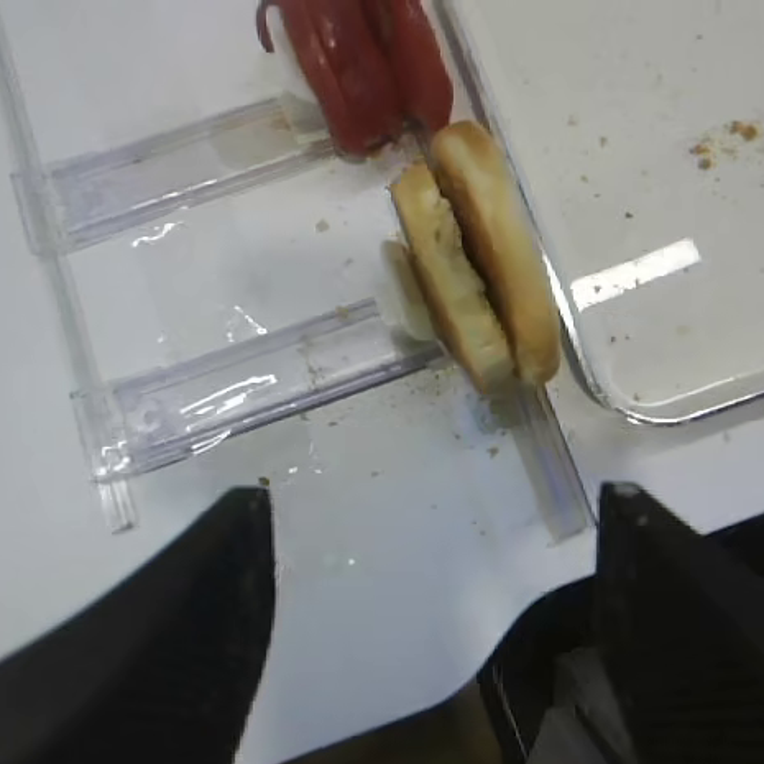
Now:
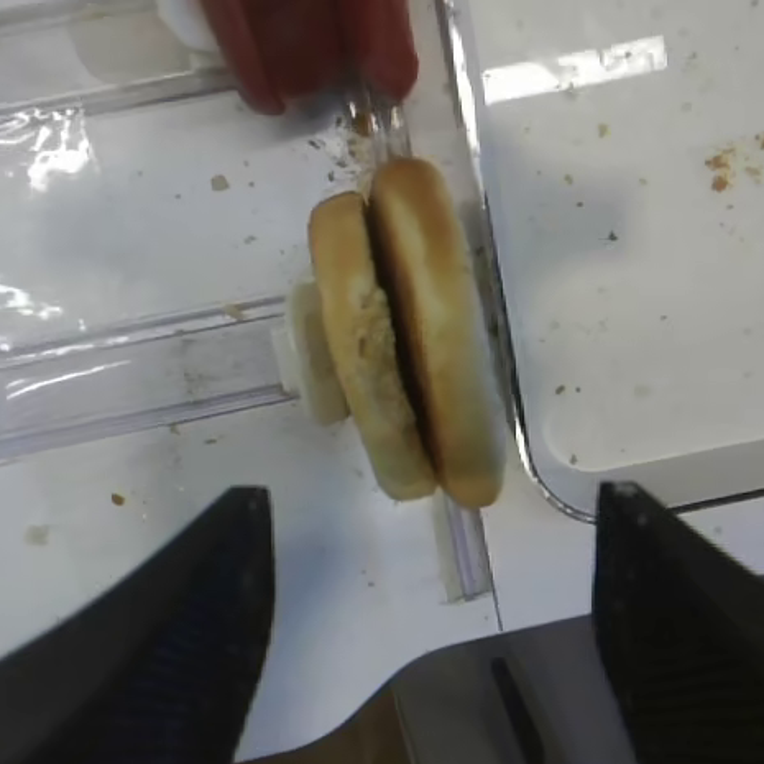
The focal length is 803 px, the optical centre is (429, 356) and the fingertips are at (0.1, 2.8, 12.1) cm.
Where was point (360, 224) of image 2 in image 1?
[426, 169]
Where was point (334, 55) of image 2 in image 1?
[395, 112]
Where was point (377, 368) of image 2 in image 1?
[450, 251]
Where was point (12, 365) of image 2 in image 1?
[176, 382]
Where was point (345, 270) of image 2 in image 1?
[418, 189]
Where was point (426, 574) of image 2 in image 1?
[526, 518]
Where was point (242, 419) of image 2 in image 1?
[356, 402]
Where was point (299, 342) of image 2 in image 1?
[394, 278]
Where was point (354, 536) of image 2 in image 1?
[461, 491]
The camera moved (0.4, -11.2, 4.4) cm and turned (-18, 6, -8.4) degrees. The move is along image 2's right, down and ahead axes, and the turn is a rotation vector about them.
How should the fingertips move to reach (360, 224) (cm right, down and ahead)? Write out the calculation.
In image 1: (426, 169)
Lens distortion: small
Corrected for the turn = (426, 169) rotated by (18, -6, 8.4) degrees = (387, -134)
Disparity in y = -134 - 224 = -358 px
Pixels from centre = -134 - 356 = -490 px
Depth = (focal length * move down - pixels from centre * move ahead) / disparity = (803 * (-11.2) - (-490) * 4.4) / (-358) = (-8993.6 - (-2156)) / (-358) = -6837.6 / (-358) = 19.1 cm
Right of the camera = (x - centre x) * depth / focal length = (360 - 429) * 19.1 / 803 = -1.6 cm
Down from the camera = (y - centre y) * depth / focal length = (224 - 356) * 19.1 / 803 = -3.1 cm
From the fingertips = (right, down, depth) - fingertips = (-1.6, -3.1, 19.1) - (0.1, 2.8, 12.1) = (-1.7, -5.9, 7.0) cm
Between the fingers? no
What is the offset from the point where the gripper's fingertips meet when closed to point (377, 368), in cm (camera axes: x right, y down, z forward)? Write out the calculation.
In image 1: (450, 251)
Lens distortion: small
Corrected for the turn = (450, 251) rotated by (18, -6, 8.4) degrees = (400, -28)
Disparity in y = -28 - 368 = -396 px
Pixels from centre = -28 - 356 = -384 px
Depth = (focal length * move down - pixels from centre * move ahead) / disparity = (803 * (-11.2) - (-384) * 4.4) / (-396) = (-8993.6 - (-1689.6)) / (-396) = -7304 / (-396) = 18.4 cm
Right of the camera = (x - centre x) * depth / focal length = (377 - 429) * 18.4 / 803 = -1.2 cm
Down from the camera = (y - centre y) * depth / focal length = (368 - 356) * 18.4 / 803 = 0.3 cm
From the fingertips = (right, down, depth) - fingertips = (-1.2, 0.3, 18.4) - (0.1, 2.8, 12.1) = (-1.3, -2.5, 6.3) cm
Between the fingers? no
